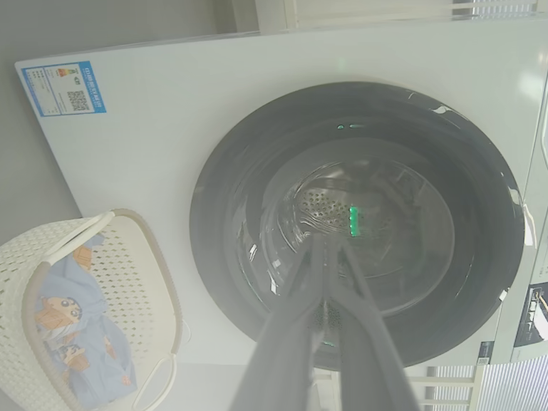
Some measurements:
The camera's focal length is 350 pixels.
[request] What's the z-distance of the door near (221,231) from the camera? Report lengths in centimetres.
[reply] 53.6 cm.
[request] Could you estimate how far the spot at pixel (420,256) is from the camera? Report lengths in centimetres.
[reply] 53.2 cm.
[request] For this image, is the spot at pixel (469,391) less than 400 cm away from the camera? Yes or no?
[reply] Yes.
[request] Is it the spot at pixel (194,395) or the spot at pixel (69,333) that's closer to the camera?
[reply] The spot at pixel (69,333).
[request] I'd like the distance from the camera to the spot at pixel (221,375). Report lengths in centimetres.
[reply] 117.3 cm.
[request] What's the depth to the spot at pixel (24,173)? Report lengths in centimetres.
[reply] 56.3 cm.
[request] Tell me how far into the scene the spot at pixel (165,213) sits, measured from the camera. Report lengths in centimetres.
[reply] 58.6 cm.
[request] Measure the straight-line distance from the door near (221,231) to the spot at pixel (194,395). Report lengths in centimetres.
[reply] 69.3 cm.
